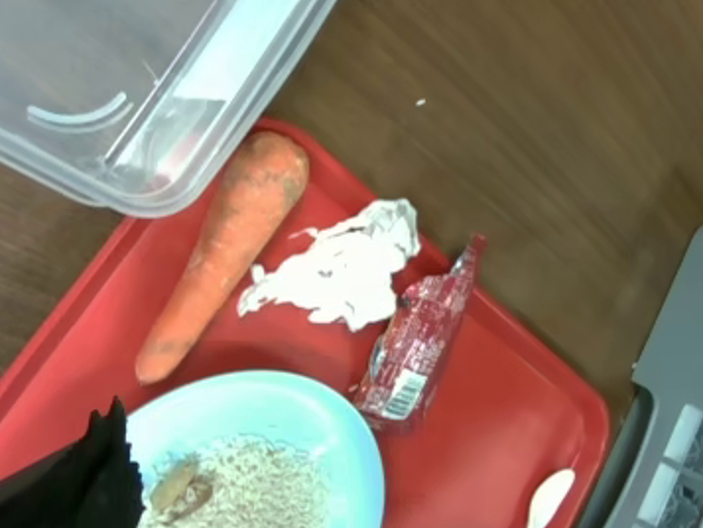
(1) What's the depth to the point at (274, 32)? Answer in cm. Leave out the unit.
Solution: 22.3
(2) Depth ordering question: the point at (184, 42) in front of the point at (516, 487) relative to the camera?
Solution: Yes
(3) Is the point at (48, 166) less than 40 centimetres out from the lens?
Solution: Yes
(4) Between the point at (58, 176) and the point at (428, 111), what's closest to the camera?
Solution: point at (58, 176)
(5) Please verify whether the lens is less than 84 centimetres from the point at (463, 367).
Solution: Yes
